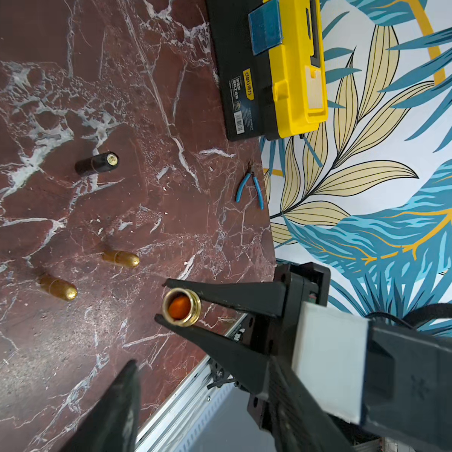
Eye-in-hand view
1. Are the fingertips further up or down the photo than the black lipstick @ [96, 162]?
Down
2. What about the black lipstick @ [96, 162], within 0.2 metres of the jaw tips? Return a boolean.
False
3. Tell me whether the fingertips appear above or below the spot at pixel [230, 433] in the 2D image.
Above
